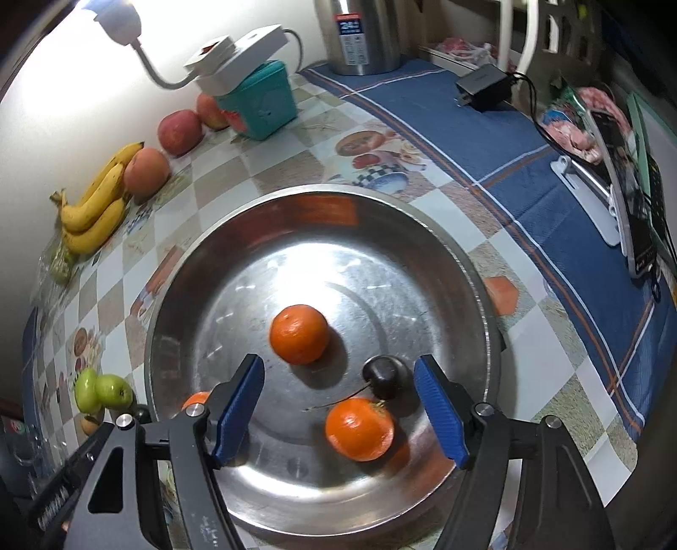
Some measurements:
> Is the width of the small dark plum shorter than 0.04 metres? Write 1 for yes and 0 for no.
1
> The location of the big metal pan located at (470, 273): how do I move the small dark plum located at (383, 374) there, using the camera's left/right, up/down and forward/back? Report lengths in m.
Right: 0.050 metres; up: 0.055 metres; back: 0.002 metres
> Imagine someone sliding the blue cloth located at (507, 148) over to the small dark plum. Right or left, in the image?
Left
